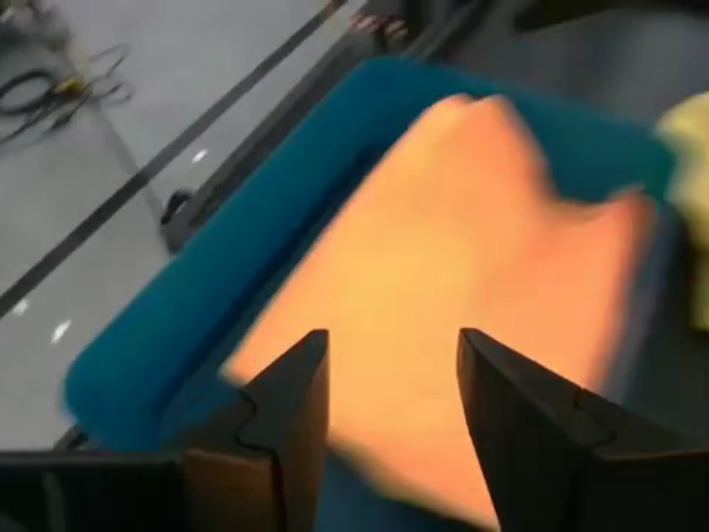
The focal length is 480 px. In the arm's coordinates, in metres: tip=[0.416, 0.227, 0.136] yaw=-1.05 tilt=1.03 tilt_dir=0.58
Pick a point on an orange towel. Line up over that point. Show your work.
Orange towel: at (455, 250)
Spot straight below the gripper: (400, 455)
Gap right in the picture: about 0.030 m
Gap up in the picture: about 0.093 m
Picture right, in the arm's axes = (cos(yaw), sin(yaw)) = (cos(-1.05), sin(-1.05)) = (0.498, -0.867)
Picture up, in the arm's axes = (-sin(yaw), cos(yaw)) = (0.867, 0.498)
Move = gap right * picture right + gap up * picture up = 0.030 * (0.498, -0.867) + 0.093 * (0.867, 0.498) = (0.096, 0.020) m
Goal = tip + move = (0.416, 0.227) + (0.096, 0.020) = (0.512, 0.247) m
Length of the move = sqrt(0.096^2 + 0.020^2) = 0.098 m
Lined up before the move (within 0.02 m)? 0.098 >= 0.02, so no
